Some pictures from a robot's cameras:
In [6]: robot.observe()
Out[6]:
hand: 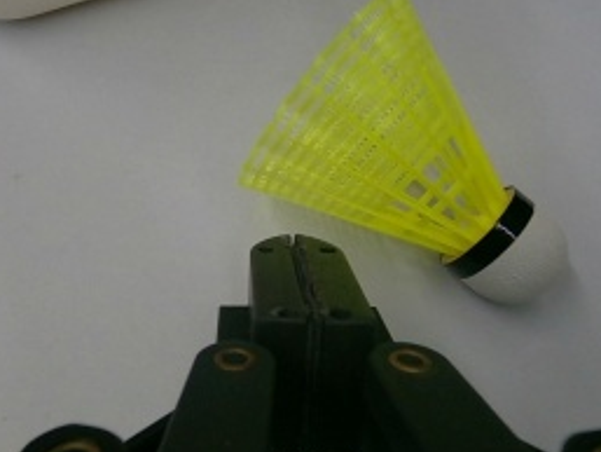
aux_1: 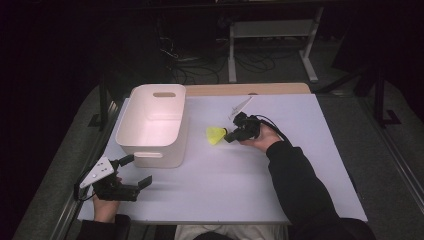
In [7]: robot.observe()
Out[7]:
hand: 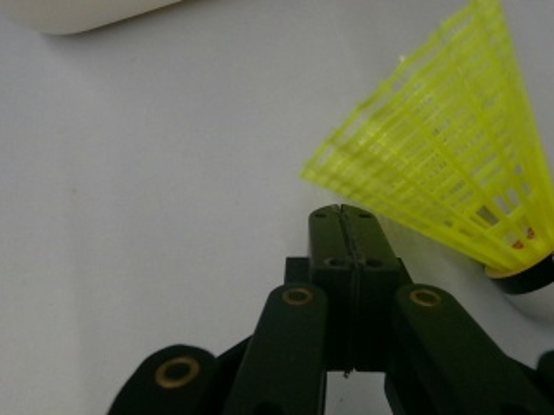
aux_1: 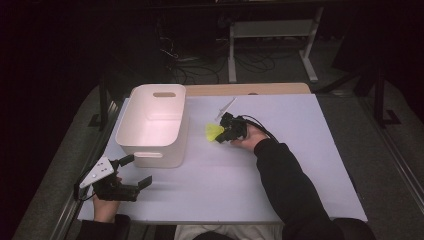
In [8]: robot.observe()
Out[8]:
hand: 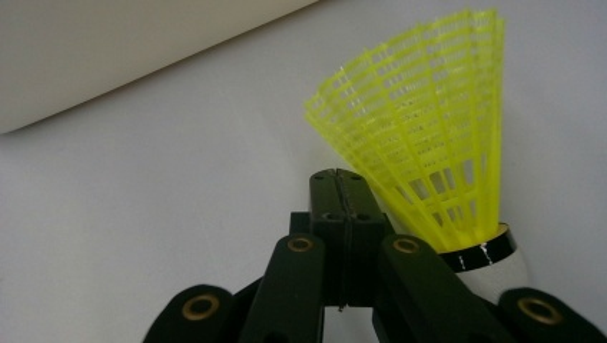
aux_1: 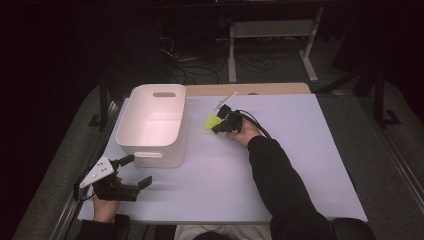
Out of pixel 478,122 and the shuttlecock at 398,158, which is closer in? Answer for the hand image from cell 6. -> shuttlecock at 398,158
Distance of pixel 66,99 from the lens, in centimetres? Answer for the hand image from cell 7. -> 16.0
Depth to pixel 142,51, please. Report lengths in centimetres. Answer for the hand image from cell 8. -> 13.5
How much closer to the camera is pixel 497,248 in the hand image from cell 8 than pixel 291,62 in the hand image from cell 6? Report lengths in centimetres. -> 10.3
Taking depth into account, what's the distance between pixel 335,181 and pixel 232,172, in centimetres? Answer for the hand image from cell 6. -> 4.8
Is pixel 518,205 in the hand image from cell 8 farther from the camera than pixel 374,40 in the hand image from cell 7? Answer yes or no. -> No.
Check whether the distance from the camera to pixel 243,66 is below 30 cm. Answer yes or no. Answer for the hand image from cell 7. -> Yes.
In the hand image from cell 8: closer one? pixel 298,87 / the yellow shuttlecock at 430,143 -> yellow shuttlecock at 430,143
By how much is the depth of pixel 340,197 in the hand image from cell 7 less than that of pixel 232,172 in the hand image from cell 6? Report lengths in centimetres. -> 5.3
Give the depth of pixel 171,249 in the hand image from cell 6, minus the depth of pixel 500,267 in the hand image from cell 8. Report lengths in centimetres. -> 7.4
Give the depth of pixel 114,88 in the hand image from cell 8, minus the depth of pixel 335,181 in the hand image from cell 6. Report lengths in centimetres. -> 3.1
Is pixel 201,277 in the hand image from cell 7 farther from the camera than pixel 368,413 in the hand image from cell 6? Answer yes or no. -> Yes.
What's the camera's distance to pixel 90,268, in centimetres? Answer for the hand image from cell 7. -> 13.4
